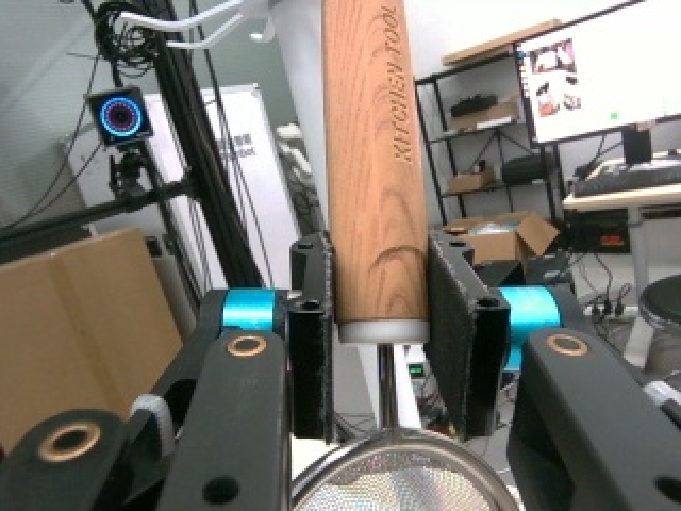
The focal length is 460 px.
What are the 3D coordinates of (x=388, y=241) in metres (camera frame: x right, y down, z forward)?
(0.011, -0.003, 0.112)

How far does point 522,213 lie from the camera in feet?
8.606

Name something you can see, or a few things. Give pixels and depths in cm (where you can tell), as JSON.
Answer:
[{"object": "fine mesh strainer bowl", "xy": [390, 473]}, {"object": "wooden handle", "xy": [373, 160], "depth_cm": 12.0}]

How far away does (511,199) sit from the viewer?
9.154 feet

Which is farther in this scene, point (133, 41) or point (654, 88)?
point (654, 88)

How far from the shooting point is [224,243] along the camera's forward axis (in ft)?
4.551

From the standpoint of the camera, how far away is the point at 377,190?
0.384 ft

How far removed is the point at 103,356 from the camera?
5.771ft

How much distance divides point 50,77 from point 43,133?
321 mm

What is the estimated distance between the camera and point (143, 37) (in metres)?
1.202

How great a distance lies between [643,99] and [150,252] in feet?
6.418

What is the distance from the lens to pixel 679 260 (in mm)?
1796

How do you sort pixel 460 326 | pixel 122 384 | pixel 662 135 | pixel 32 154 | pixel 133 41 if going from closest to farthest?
pixel 460 326 → pixel 133 41 → pixel 122 384 → pixel 662 135 → pixel 32 154

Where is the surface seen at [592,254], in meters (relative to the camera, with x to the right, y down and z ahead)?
(1.373, -0.005, 2.542)

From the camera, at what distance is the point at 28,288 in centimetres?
161.9

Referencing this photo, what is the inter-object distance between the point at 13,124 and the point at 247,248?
190.1 centimetres

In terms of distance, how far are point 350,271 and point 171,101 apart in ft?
4.418
